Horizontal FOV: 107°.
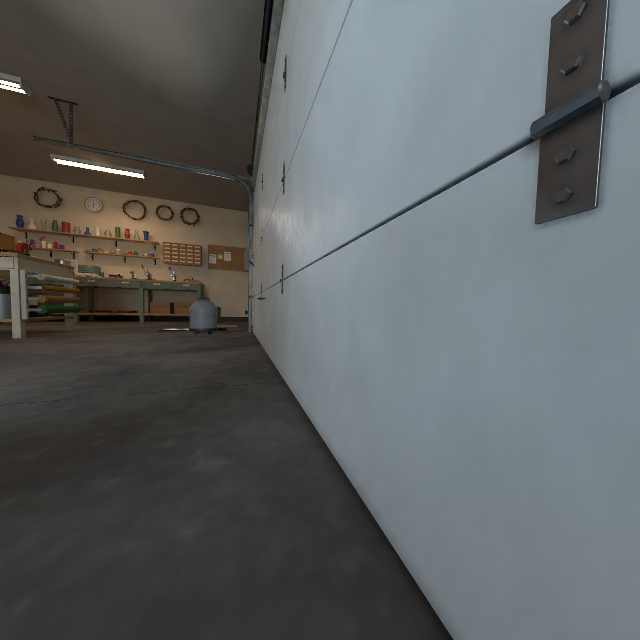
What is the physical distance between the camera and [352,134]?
51.0cm

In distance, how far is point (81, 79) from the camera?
246.4cm

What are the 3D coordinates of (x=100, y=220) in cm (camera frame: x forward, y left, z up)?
(487.0, 455.8, 206.6)

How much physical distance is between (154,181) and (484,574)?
6113 millimetres

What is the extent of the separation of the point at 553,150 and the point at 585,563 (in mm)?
307

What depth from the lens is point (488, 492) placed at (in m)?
0.232

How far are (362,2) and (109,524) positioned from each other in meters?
1.096

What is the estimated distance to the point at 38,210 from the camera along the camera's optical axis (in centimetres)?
454.6

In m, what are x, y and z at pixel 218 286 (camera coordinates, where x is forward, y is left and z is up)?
(5.689, 2.462, 0.813)

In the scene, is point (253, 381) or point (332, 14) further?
point (253, 381)

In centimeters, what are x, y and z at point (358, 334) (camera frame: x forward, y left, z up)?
(48.1, -7.9, -3.0)

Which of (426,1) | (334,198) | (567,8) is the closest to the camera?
(567,8)

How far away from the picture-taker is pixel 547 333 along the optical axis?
0.620 ft

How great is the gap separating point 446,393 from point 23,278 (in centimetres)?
395.0

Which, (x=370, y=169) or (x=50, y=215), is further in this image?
(x=50, y=215)

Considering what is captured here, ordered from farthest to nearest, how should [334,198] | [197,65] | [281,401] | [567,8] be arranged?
[197,65] > [281,401] > [334,198] > [567,8]

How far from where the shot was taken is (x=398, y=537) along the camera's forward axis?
360 millimetres

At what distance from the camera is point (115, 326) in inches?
156.64

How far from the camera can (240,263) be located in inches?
228.94

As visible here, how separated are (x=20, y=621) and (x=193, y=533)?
0.186 meters

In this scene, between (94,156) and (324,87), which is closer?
(324,87)

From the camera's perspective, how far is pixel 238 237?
5780 mm

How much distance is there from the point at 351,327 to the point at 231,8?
2913 millimetres
